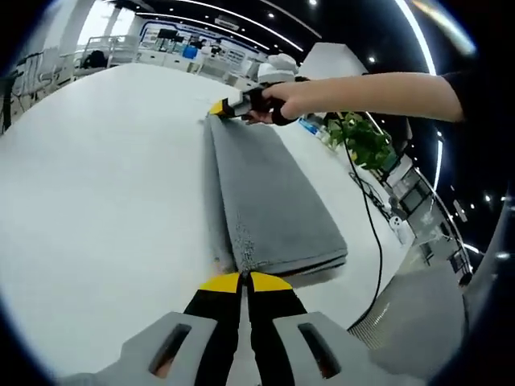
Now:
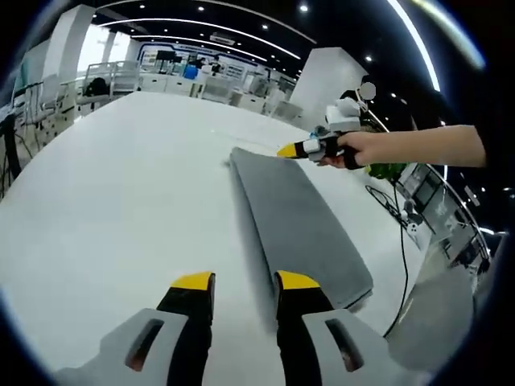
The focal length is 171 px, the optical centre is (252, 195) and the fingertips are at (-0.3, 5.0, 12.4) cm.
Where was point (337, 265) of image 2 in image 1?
[308, 229]
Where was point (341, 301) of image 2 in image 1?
[310, 256]
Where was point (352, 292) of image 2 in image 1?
[323, 251]
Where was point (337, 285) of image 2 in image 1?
[307, 244]
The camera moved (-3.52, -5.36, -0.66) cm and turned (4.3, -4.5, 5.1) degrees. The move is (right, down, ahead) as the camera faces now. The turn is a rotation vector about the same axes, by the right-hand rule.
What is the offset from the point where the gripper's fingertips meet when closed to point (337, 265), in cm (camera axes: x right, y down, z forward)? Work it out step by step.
Match in image 1: (308, 229)
Lens distortion: too large to triangulate
Depth by eye ≈ 19.7 cm
Right of the camera ≈ 11.6 cm
Down from the camera ≈ 9.5 cm
From the fingertips = (right, down, depth) − fingertips = (11.6, 9.5, 19.7) − (-0.3, 5.0, 12.4) = (11.9, 4.5, 7.3) cm
Is that point where the fingertips would close? no
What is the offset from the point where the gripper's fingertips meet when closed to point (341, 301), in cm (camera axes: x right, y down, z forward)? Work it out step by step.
Match in image 1: (310, 256)
Lens distortion: too large to triangulate
Depth by eye ≈ 15.1 cm
Right of the camera ≈ 10.5 cm
Down from the camera ≈ 12.3 cm
From the fingertips = (right, down, depth) − fingertips = (10.5, 12.3, 15.1) − (-0.3, 5.0, 12.4) = (10.8, 7.3, 2.7) cm
Is that point where the fingertips would close? no
